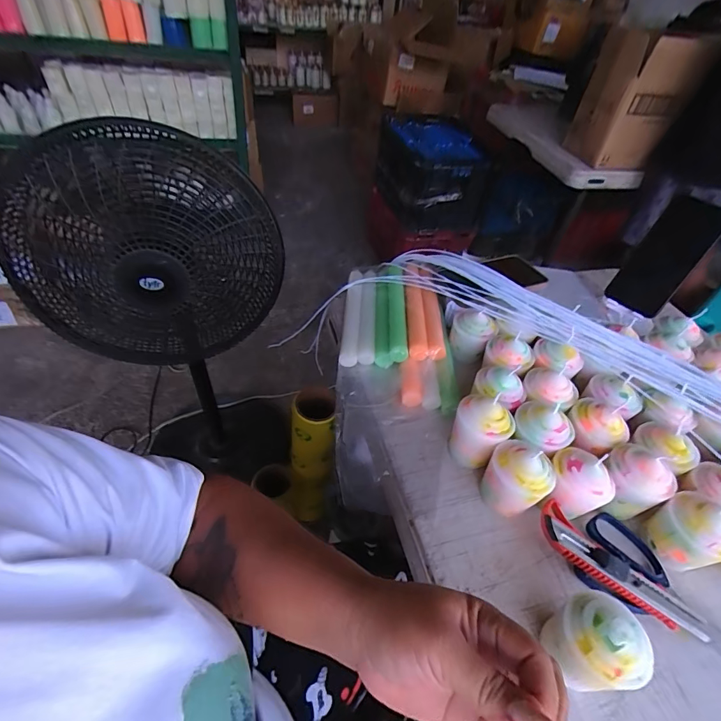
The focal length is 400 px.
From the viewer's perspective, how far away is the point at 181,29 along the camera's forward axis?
137.9cm

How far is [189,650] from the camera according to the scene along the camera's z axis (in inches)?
8.10

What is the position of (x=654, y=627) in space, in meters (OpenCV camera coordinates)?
(0.248, 0.225, 0.340)

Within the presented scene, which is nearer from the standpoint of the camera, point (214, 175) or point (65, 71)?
point (214, 175)

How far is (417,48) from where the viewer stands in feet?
5.950

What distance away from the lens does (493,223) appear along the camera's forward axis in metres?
1.738

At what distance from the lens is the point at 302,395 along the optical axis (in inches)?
32.17

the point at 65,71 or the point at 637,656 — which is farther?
the point at 65,71

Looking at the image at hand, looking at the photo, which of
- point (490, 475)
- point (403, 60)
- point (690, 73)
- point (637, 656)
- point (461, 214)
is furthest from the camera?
point (403, 60)

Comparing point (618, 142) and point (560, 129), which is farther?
point (560, 129)

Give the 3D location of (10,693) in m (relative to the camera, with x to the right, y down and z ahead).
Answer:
(-0.127, 0.121, 0.147)

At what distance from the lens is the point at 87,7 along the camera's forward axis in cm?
130.1

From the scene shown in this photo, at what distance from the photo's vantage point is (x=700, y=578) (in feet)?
1.243

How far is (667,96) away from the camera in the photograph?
1.030 m

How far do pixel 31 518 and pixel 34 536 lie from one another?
12 millimetres

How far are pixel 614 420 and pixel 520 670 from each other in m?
0.288

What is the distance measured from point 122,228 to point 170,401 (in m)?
0.872

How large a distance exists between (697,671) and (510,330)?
1.156 ft

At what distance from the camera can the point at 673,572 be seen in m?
0.376

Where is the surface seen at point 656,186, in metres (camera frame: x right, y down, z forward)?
(0.819, -0.481, 1.115)

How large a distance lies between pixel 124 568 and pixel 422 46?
229.0cm

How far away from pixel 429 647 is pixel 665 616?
0.852 ft

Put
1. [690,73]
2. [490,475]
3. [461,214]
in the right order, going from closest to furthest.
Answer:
1. [490,475]
2. [690,73]
3. [461,214]
